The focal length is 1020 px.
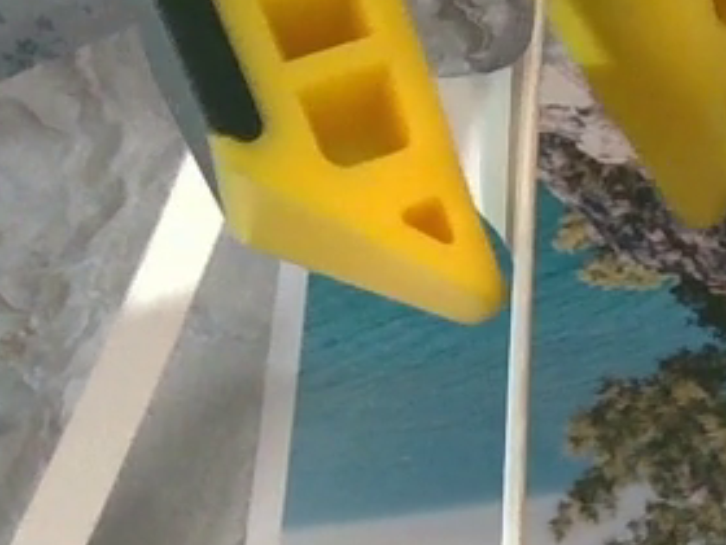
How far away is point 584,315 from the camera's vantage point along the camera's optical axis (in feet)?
1.432

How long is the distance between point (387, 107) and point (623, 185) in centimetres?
37.3

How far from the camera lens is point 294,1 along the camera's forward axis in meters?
0.115

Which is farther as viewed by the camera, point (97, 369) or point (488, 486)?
point (97, 369)

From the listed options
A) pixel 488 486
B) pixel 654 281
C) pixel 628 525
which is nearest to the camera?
pixel 628 525

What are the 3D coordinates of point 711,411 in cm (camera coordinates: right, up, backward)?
(13.9, -5.5, -38.7)

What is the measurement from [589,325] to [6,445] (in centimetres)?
29.2

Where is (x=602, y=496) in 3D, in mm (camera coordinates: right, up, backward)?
(94, -88, -383)

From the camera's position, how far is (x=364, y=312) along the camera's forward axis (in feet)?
1.590

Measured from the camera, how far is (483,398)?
0.431 m

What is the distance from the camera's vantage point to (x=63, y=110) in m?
0.675

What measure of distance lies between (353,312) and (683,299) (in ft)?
0.508

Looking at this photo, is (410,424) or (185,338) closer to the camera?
(410,424)

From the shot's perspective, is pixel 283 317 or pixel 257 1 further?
pixel 283 317

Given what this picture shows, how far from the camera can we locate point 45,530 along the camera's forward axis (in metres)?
0.478

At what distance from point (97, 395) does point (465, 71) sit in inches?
10.11

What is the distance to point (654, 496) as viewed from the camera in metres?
0.375

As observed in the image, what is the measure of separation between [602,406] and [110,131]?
1.215 feet

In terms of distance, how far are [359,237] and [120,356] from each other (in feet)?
1.409

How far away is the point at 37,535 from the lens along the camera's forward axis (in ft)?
1.567

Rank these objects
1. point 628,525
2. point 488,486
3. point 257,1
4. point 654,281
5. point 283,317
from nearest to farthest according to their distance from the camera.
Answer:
point 257,1
point 628,525
point 488,486
point 654,281
point 283,317

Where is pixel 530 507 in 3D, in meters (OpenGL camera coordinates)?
(0.066, -0.093, -0.393)

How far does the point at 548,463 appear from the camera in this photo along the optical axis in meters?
0.400
